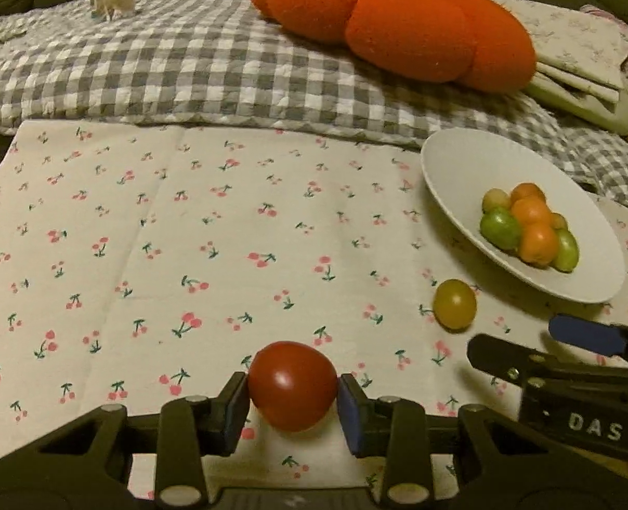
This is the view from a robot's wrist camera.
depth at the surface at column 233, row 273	9.4 inches
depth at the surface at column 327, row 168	12.7 inches
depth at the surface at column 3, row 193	10.0 inches
